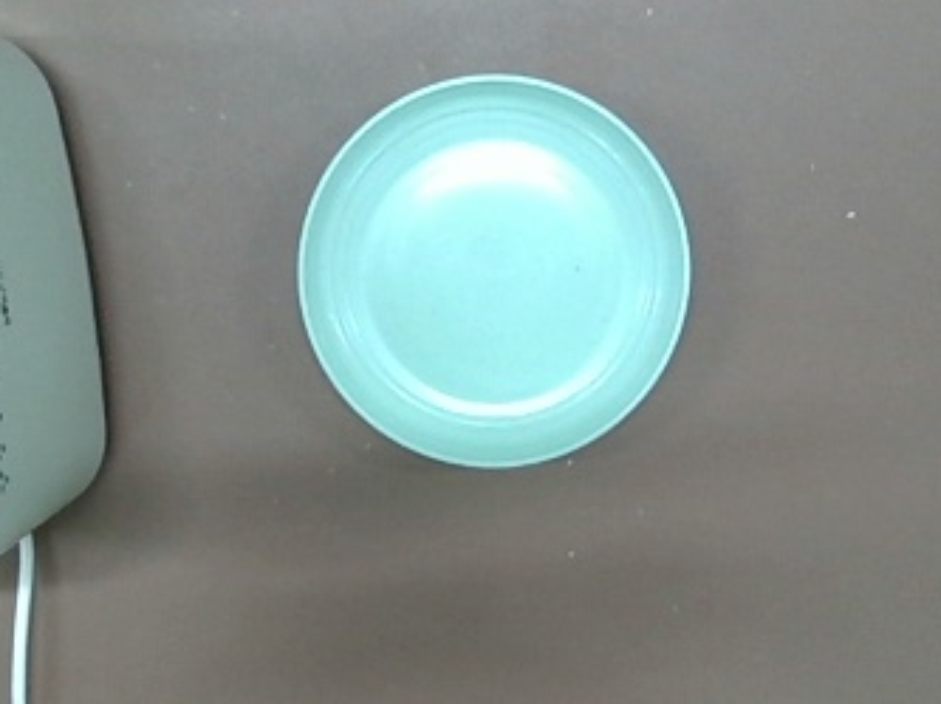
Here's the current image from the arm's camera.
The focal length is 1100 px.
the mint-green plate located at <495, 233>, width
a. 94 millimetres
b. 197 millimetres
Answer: b. 197 millimetres
